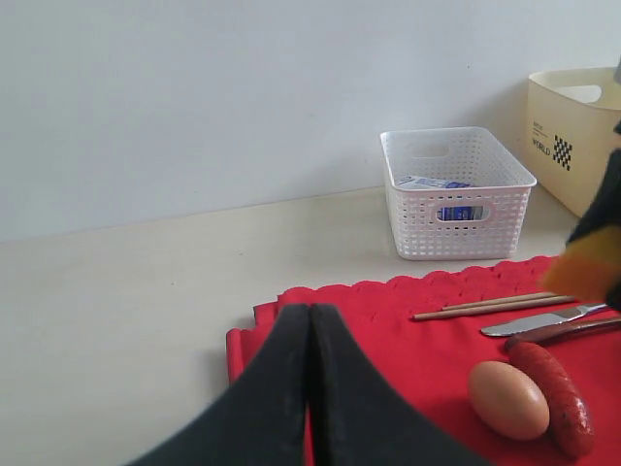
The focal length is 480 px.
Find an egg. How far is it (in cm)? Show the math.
Location: (506, 397)
Opposite edges: (488, 424), (528, 377)
Apparent span = sqrt((528 - 488)^2 + (424 - 377)^2) = 62 px
Real span: about 4.2 cm
Depth = focal length * real span / apparent span = 480 * 4.2 / 62 = 32.5 cm
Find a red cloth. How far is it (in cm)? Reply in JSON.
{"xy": [425, 358], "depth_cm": 39.9}
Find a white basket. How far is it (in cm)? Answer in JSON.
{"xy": [456, 154], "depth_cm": 72.6}
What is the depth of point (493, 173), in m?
0.64
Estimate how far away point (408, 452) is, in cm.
6.1
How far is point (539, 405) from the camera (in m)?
0.32
